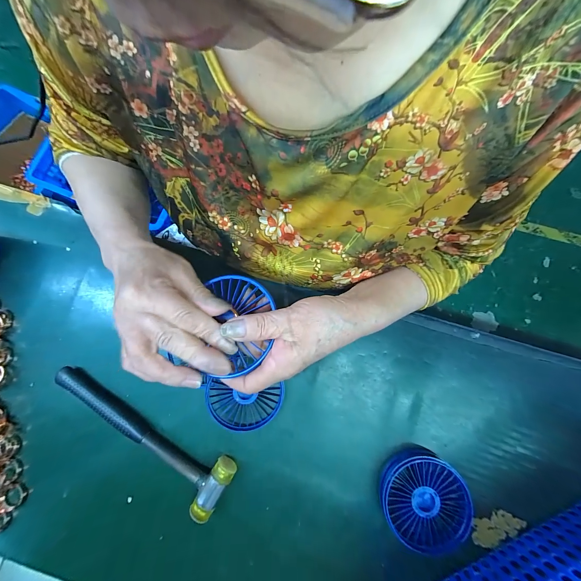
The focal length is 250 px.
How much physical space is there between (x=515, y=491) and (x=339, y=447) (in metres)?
0.208

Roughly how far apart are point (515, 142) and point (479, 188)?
0.032 metres

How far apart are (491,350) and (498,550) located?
0.206 meters

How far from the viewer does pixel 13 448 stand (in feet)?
0.975

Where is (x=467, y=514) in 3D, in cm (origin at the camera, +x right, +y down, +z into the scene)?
(18.4, 23.3, 26.2)

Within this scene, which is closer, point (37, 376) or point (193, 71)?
point (193, 71)

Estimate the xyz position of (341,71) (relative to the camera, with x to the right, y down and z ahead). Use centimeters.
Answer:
(2.7, -11.8, 13.6)

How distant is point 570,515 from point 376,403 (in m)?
0.221

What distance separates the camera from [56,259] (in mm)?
347

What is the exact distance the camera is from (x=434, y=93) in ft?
0.454

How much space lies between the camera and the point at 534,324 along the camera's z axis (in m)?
0.986

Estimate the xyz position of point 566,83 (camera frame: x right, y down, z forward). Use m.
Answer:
(0.137, -0.103, 0.125)

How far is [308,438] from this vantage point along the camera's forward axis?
0.983 ft

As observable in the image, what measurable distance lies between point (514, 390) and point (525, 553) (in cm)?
15.4

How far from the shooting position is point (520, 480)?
0.967 ft

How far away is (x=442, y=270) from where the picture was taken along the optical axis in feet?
0.862

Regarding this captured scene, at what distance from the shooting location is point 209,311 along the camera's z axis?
0.199 m

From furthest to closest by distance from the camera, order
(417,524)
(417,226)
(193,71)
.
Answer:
(417,524)
(417,226)
(193,71)

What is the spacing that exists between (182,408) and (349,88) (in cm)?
35.2

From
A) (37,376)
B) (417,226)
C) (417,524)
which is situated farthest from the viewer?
(37,376)

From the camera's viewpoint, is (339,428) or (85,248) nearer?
(339,428)

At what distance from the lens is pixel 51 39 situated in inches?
7.20

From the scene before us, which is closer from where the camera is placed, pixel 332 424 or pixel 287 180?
pixel 287 180
